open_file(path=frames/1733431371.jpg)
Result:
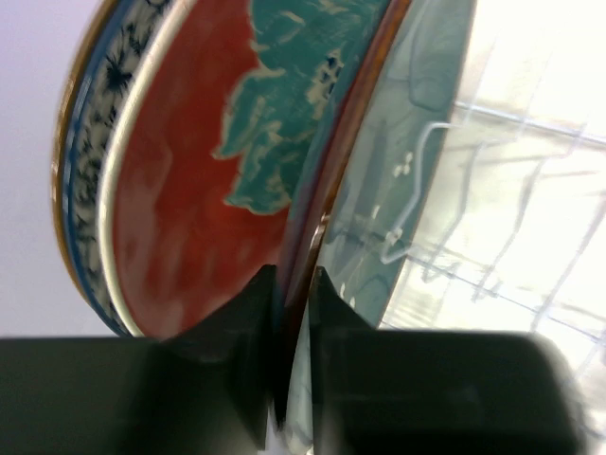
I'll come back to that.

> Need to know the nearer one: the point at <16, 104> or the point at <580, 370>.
The point at <580, 370>
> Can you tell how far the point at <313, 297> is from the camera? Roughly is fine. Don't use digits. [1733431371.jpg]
Eleven centimetres
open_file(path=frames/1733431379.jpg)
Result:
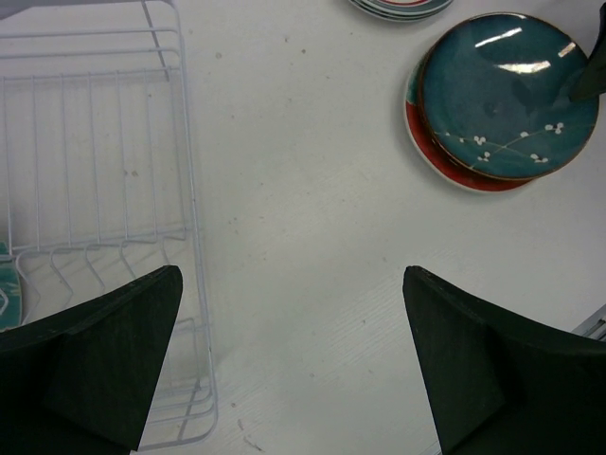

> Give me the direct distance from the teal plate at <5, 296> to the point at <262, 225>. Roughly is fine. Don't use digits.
Twenty-seven centimetres
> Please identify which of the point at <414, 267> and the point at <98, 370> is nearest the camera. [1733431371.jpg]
The point at <98, 370>
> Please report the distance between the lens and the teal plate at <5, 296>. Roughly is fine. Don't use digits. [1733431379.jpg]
Thirty-seven centimetres
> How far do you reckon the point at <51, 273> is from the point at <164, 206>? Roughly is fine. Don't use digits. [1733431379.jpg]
Fourteen centimetres
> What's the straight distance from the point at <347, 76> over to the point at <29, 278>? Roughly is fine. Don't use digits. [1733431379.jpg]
Forty-four centimetres
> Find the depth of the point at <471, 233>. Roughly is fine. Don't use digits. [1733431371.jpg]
Twenty-seven centimetres
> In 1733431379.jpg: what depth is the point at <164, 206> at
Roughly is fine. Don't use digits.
Forty-two centimetres
